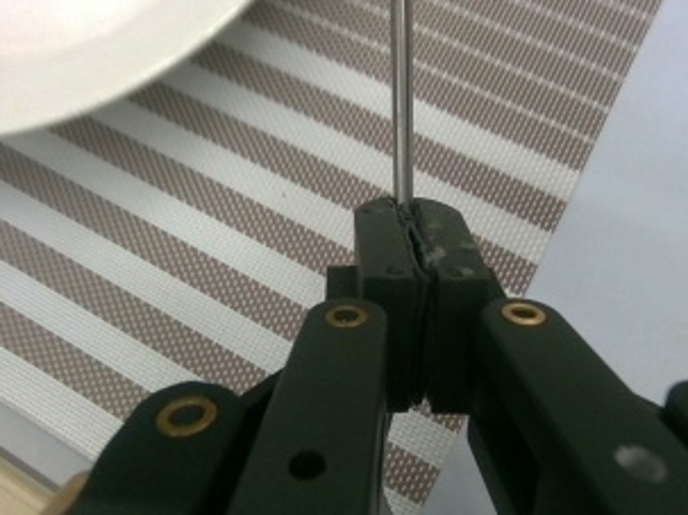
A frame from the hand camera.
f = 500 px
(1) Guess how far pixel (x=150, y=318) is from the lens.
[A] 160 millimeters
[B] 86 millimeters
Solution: A
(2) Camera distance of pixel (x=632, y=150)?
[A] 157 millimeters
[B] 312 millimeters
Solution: A
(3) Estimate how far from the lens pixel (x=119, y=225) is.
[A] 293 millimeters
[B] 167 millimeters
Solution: B
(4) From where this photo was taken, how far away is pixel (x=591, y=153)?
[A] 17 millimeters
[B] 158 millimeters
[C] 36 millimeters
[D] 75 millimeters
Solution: B
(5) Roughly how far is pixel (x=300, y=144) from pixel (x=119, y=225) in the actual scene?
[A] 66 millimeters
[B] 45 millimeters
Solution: A
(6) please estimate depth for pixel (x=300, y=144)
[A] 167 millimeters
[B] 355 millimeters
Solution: A
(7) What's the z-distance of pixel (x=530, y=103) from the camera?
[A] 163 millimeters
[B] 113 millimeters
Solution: A
